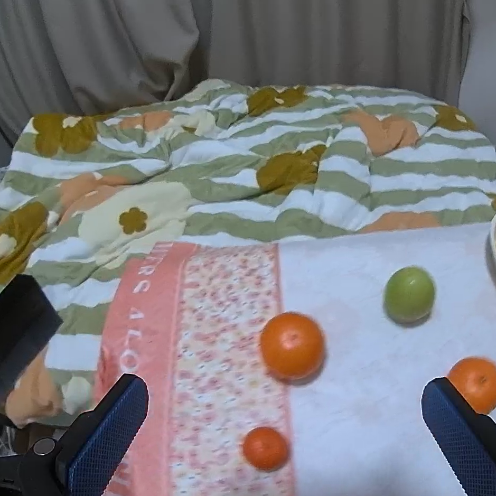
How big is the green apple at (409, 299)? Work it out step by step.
Physical span: about 5.5 cm
Edges: (409, 266), (409, 323)
Apparent span = 323 - 266 = 57 px
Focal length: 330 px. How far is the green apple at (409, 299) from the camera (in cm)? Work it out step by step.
Distance = focal length * physical span / apparent span = 330 * 5.5 / 57 = 31.8 cm
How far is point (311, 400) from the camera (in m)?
0.279
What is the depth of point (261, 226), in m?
0.651
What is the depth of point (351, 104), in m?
0.941
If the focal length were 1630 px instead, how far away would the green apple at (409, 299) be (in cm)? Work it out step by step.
Distance = focal length * physical span / apparent span = 1630 * 5.5 / 57 = 157.3 cm
